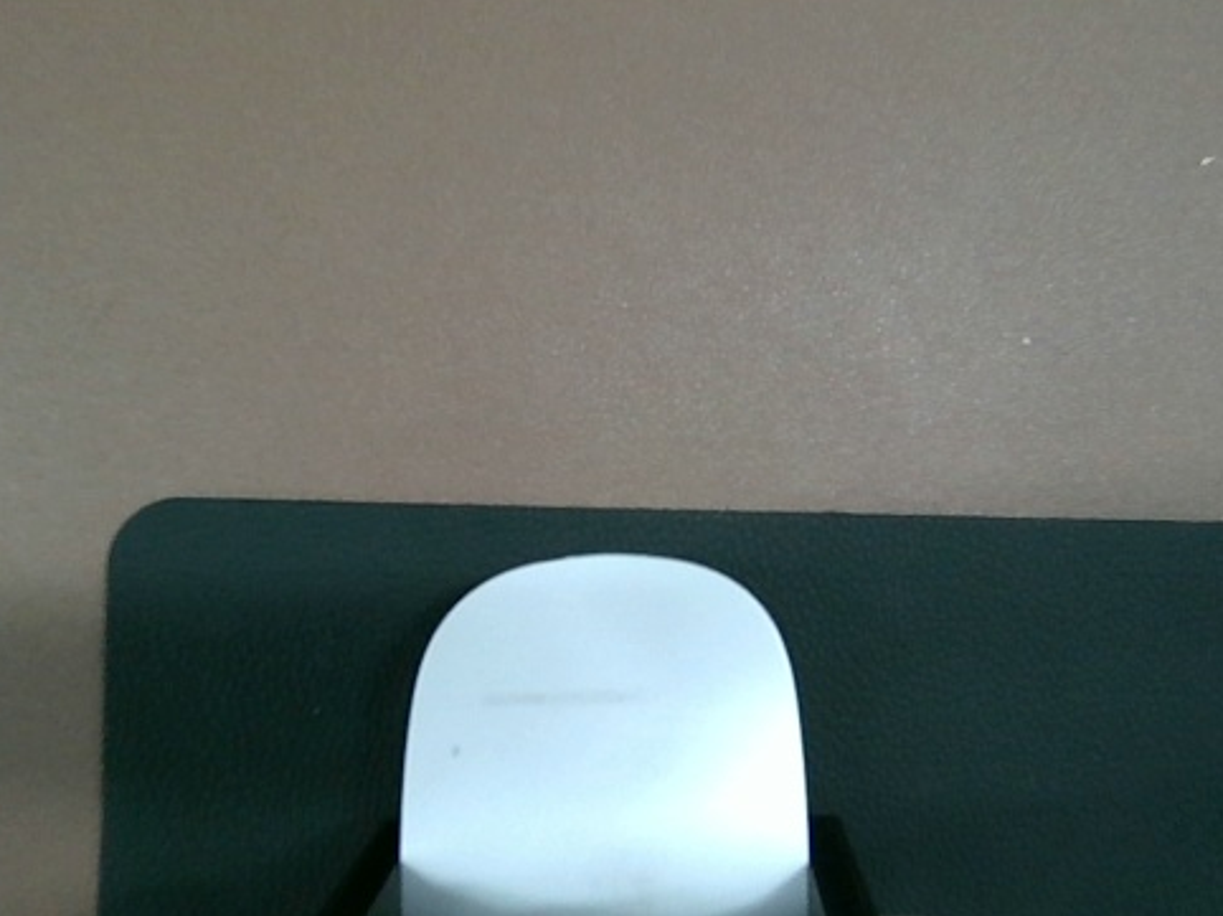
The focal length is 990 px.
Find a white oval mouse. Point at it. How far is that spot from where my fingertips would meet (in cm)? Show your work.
Where the fingertips would meet: at (613, 862), depth ≈ 16.4 cm
White oval mouse: at (605, 813), depth ≈ 14.4 cm
Ahead = object depth − fingertip depth = 14.4 − 16.4 = -2.0 cm
Right of the fingertips ≈ 0.0 cm
Down from the fingertips ≈ -1.5 cm
Distance = √(ahead² + right² + down²) = √((-2.0)² + 0.0² + (-1.5)²) = 2.5 cm
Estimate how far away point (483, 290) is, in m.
0.17
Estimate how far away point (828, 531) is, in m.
0.17
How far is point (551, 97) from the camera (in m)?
0.17
